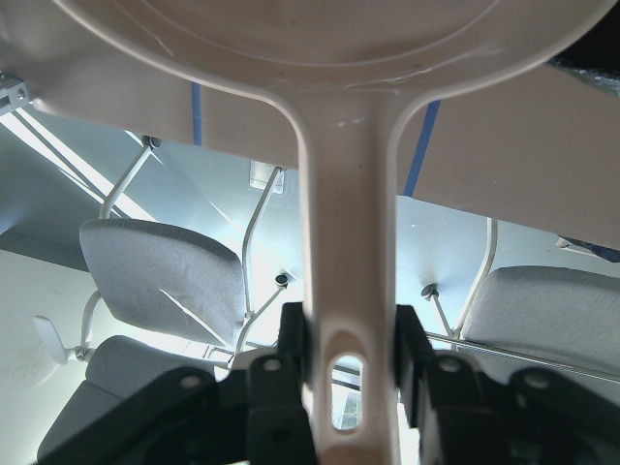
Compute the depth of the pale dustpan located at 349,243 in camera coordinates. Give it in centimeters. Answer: Around 14 cm.
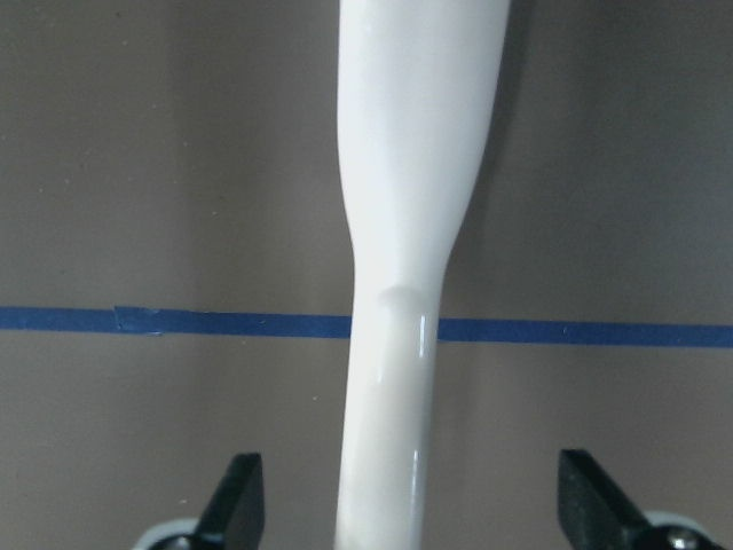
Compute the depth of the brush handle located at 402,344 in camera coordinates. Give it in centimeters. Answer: Around 14 cm.
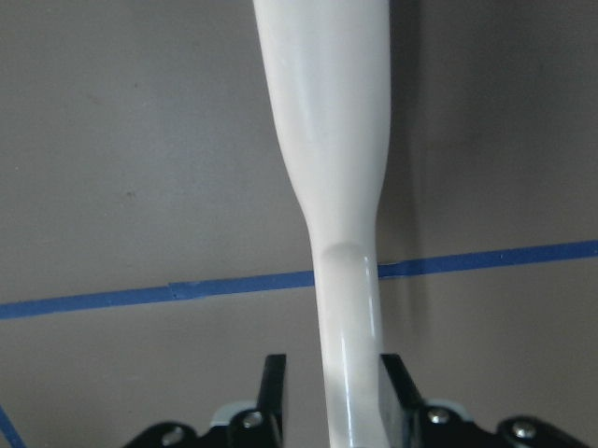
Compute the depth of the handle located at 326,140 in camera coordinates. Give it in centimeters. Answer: Around 13 cm.
